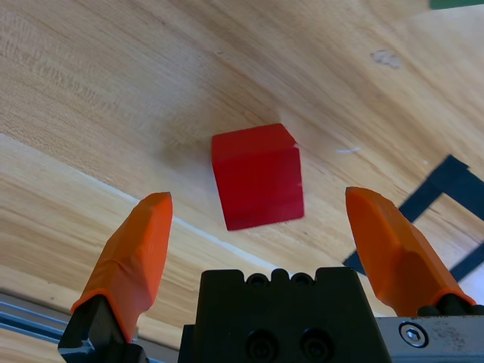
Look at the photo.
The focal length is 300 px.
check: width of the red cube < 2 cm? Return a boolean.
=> False
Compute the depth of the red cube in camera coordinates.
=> The depth of the red cube is 13.7 cm.
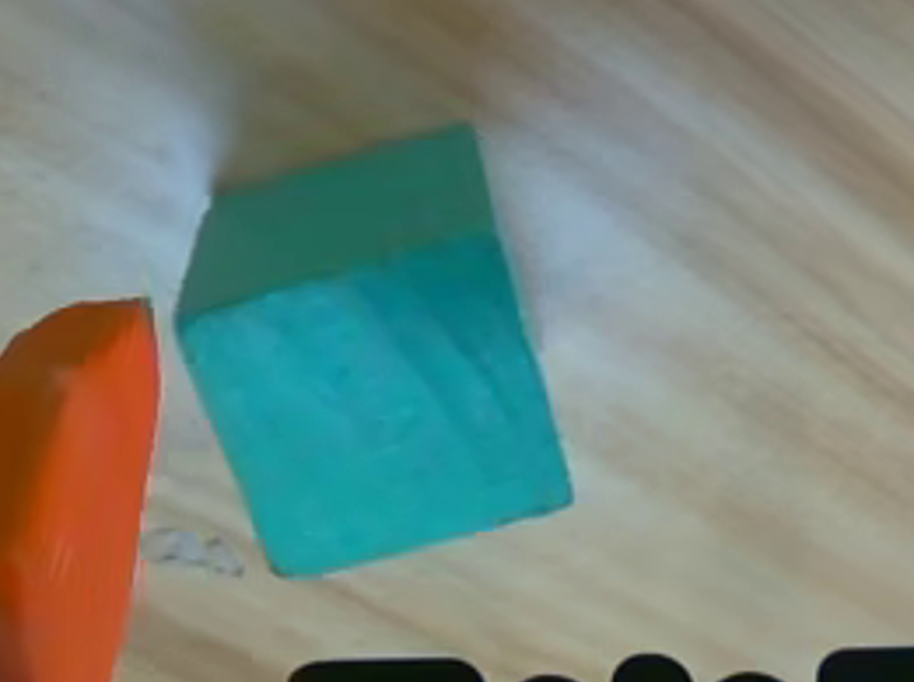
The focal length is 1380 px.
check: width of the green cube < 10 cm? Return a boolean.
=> True
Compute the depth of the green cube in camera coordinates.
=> The depth of the green cube is 16.5 cm.
